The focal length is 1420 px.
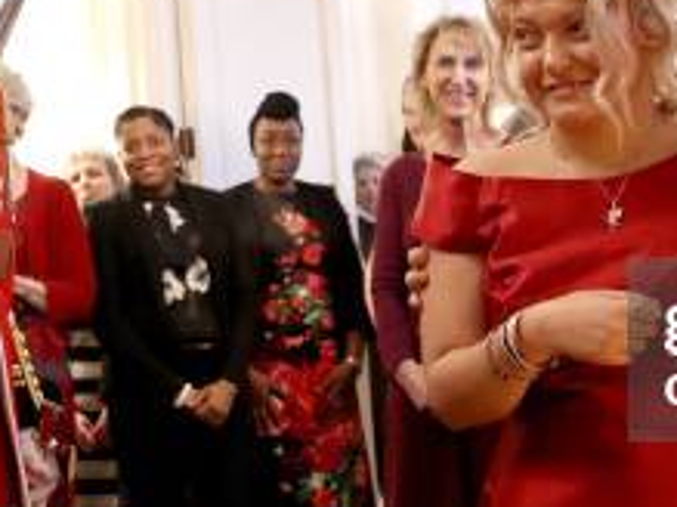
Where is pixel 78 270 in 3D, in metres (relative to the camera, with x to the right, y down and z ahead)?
(-0.64, 0.04, 3.59)

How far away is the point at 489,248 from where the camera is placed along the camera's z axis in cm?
149

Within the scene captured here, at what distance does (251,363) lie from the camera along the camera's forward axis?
3.74 metres

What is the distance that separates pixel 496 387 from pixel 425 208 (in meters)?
0.24

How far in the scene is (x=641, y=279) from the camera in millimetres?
1297

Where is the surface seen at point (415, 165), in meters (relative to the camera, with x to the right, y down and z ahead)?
(0.18, -0.21, 3.37)

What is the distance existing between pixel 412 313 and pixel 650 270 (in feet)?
6.08

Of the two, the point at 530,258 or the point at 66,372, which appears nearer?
the point at 530,258

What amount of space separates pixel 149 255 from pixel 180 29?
92cm

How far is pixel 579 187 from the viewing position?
1.44 meters

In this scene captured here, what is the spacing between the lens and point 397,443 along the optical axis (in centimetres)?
292

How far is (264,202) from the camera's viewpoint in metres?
3.80

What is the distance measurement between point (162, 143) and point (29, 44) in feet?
3.00

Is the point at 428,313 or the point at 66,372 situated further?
the point at 66,372

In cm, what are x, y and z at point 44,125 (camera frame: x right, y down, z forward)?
(-89, -39, 439)

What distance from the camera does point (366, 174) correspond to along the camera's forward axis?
6015mm

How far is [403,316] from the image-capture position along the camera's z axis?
3.15 m

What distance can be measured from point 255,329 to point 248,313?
0.08m

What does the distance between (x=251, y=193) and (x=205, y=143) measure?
0.46m

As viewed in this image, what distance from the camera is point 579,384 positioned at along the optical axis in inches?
54.4
